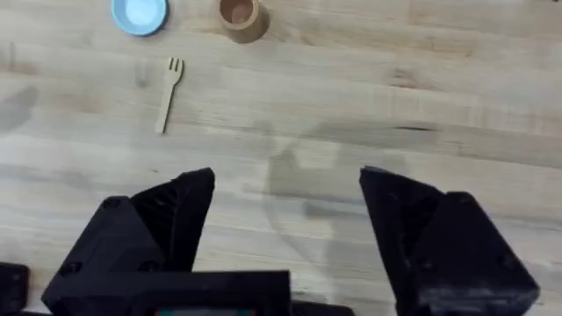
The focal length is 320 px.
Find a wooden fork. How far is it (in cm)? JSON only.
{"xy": [169, 94], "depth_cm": 47.6}
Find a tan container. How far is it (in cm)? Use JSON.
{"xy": [241, 18], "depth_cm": 45.9}
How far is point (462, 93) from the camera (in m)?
0.470
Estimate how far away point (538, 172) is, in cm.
47.2
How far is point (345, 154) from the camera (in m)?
0.477
